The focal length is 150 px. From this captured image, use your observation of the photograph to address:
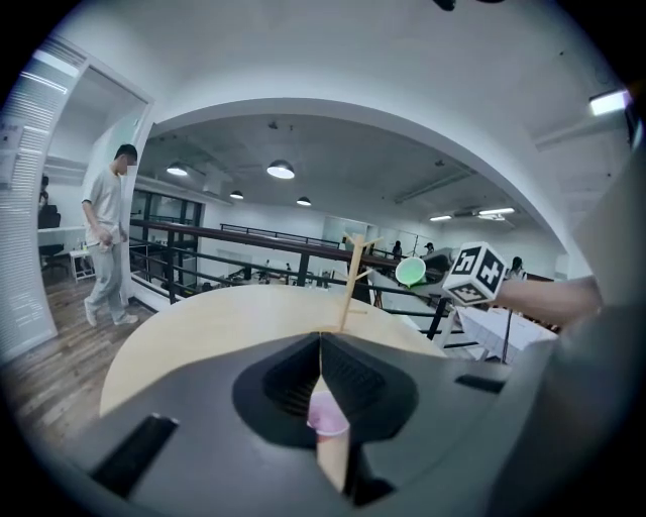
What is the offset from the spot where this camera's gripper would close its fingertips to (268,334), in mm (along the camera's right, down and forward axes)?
(-161, 174, 302)

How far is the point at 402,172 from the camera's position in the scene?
11.555ft

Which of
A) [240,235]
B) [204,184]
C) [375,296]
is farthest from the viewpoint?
[375,296]

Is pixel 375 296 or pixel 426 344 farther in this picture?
pixel 375 296

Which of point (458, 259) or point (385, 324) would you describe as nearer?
point (458, 259)

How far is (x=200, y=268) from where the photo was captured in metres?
4.99

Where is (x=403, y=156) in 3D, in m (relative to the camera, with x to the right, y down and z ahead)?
(1.872, -2.322, 2.810)

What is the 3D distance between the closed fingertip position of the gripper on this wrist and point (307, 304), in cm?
56.7

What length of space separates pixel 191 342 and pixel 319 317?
1.398 feet

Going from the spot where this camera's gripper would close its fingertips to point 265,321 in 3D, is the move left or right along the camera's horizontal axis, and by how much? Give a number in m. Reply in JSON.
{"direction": "left", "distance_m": 0.191}

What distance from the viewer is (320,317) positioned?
564 millimetres

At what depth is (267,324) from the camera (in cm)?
45.6

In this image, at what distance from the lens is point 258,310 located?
1.725 ft

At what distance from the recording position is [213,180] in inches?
135.09

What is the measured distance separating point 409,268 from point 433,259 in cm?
6.3

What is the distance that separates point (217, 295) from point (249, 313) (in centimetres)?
19.0

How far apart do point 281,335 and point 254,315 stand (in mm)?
135

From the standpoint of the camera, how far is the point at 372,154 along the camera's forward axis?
3080 millimetres

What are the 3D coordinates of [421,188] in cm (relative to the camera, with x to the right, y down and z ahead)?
(323.8, -225.3, 410.5)

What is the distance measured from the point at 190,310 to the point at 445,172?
16.093 feet

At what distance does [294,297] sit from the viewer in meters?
0.69

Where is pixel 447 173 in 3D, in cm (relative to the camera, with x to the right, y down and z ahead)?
(318.8, -214.1, 285.4)

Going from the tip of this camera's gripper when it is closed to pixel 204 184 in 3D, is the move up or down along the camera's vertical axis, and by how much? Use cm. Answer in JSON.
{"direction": "up", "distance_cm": 202.0}

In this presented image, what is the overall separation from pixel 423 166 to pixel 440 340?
12.711 ft

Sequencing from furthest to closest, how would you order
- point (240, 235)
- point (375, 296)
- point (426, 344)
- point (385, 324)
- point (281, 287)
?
point (375, 296) → point (240, 235) → point (281, 287) → point (385, 324) → point (426, 344)

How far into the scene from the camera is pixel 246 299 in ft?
1.91
